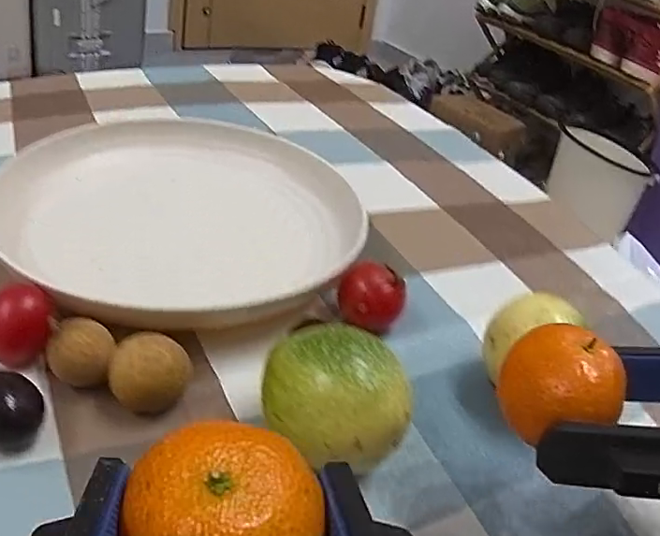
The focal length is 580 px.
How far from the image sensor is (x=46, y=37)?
1.877 meters

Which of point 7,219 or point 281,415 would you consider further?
point 7,219

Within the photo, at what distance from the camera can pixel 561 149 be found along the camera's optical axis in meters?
1.597

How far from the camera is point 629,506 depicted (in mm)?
257

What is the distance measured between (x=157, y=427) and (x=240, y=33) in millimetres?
3013

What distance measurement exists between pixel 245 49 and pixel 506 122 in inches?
64.15

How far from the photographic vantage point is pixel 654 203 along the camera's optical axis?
5.198 feet

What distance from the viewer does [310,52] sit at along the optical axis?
3.103m

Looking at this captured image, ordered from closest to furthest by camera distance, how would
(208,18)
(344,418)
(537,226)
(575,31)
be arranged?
(344,418)
(537,226)
(575,31)
(208,18)

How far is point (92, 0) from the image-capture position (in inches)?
74.00

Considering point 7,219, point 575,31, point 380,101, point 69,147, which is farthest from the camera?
point 575,31

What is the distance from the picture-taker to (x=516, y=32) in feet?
6.450

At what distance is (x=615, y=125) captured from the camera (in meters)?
1.808

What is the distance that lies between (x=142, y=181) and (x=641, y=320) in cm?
40.5

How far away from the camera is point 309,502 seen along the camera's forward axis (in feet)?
0.312

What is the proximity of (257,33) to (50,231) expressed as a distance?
9.559 ft

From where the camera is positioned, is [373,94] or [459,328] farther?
[373,94]

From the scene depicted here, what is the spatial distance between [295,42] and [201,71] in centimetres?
261.7

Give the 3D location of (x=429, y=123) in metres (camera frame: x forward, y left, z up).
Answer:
(0.675, -0.123, 0.175)

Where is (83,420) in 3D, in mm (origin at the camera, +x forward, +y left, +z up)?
(235, 110, -68)

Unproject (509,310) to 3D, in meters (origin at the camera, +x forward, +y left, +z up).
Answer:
(0.296, -0.096, -0.020)

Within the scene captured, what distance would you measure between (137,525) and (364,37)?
3.517 meters

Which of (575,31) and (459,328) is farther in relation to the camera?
(575,31)
